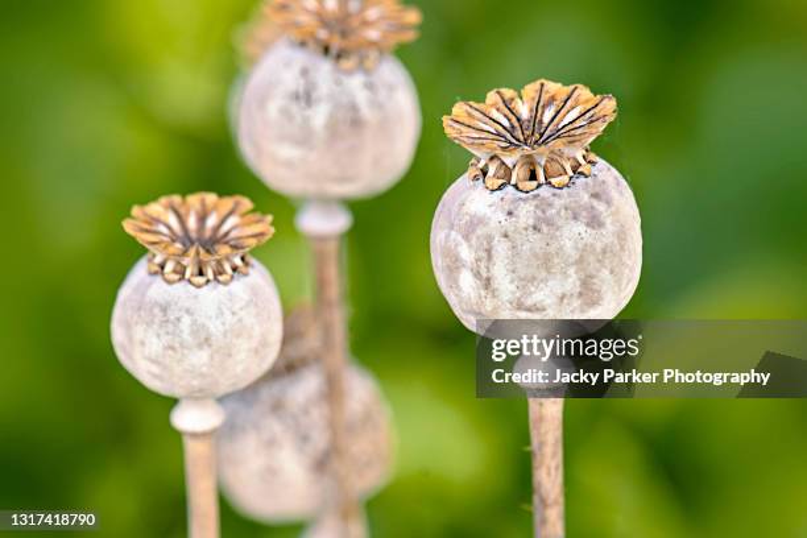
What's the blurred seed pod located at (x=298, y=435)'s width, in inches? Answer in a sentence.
The width across the blurred seed pod located at (x=298, y=435) works out to 1.6in.

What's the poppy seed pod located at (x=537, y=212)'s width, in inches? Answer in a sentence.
The width across the poppy seed pod located at (x=537, y=212) works out to 1.6in.

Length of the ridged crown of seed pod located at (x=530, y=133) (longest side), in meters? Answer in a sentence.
Measured end to end, the ridged crown of seed pod located at (x=530, y=133) is approximately 0.028m.

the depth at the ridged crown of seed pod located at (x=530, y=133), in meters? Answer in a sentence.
The z-distance from the camera to the ridged crown of seed pod located at (x=530, y=133) is 0.366m.

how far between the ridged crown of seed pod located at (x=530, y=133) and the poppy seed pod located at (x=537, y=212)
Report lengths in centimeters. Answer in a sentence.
The Euclidean distance from the ridged crown of seed pod located at (x=530, y=133) to the poppy seed pod located at (x=537, y=212) measures 1.4cm.

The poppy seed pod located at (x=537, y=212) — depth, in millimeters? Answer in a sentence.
From the lens, the poppy seed pod located at (x=537, y=212) is about 362mm away.

